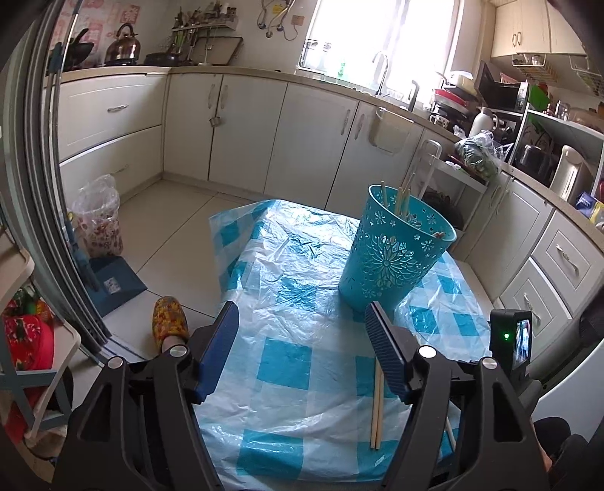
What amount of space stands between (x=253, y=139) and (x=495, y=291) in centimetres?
140.5

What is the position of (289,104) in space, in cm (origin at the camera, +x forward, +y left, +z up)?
(103.2, 5.6, 72.3)

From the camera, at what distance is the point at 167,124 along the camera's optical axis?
1.13 metres

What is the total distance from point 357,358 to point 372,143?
105.8 cm

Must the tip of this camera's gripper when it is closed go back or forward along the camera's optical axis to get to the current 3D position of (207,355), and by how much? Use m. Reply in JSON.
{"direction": "back", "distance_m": 0.054}

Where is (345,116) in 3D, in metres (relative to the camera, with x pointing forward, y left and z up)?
(1.032, -0.228, 0.654)

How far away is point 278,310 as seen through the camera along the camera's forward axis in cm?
29.0

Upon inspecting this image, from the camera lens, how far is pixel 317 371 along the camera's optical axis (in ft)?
0.77

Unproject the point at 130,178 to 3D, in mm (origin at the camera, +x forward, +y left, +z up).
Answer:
(1032, 974, 383)

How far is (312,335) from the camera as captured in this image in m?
0.27

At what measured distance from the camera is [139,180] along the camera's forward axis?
1.13m

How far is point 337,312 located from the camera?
31.6cm

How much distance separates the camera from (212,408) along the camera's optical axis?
0.543 feet

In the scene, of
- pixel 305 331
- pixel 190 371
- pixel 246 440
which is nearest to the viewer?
pixel 190 371

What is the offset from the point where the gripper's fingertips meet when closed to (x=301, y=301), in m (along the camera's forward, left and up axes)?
(0.184, -0.002, -0.042)

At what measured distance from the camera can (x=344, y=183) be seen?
4.078ft

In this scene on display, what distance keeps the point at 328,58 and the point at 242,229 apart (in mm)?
1572

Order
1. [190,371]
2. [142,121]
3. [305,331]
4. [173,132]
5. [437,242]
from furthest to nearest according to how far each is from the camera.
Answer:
[173,132], [142,121], [305,331], [437,242], [190,371]

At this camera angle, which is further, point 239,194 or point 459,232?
point 239,194

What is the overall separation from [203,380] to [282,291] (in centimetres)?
25.0

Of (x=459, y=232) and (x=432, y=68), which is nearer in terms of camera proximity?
(x=459, y=232)

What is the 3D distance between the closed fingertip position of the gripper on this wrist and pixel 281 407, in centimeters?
13.7

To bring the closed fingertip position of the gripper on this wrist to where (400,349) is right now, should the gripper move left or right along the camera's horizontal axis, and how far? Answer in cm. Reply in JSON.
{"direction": "right", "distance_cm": 4.0}

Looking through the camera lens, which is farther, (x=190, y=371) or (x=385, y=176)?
(x=385, y=176)

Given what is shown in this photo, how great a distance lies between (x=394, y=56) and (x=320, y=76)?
61.5cm

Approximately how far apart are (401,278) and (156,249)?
3.210ft

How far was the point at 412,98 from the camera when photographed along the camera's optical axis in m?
1.24
